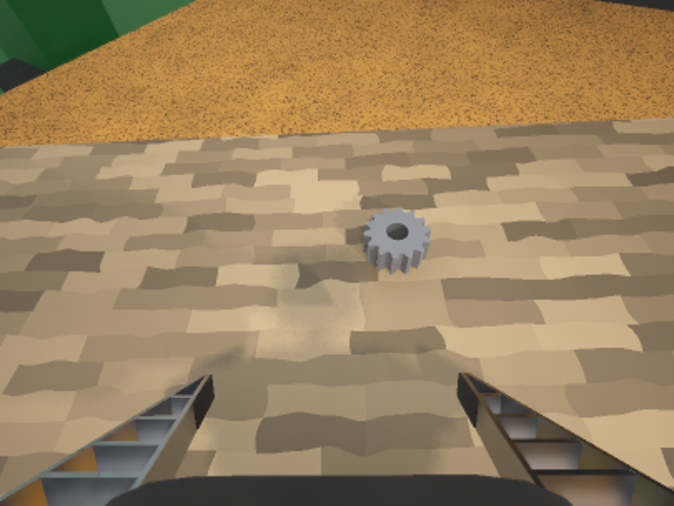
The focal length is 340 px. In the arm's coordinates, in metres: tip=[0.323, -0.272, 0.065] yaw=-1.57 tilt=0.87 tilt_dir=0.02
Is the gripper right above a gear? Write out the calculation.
Gear: at (396, 250)
Where the gripper would land, going straight down: (338, 412)
Error right in the image ~ 0.037 m
Error up in the image ~ 0.084 m
Image right, in the arm's axes = (cos(yaw), sin(yaw)) = (cos(-1.57), sin(-1.57)) = (0.001, -1.000)
Image up, in the arm's axes = (-sin(yaw), cos(yaw)) = (1.000, 0.001)
Move = error right * image right + error up * image up = 0.037 * (0.001, -1.000) + 0.084 * (1.000, 0.001) = (0.084, -0.037) m
New position = tip + move = (0.323, -0.272) + (0.084, -0.037) = (0.407, -0.309) m
Distance to move = sqrt(0.084**2 + (-0.037)**2) = 0.092 m
Lined up (within 0.02 m)? 0.092 >= 0.02, so no
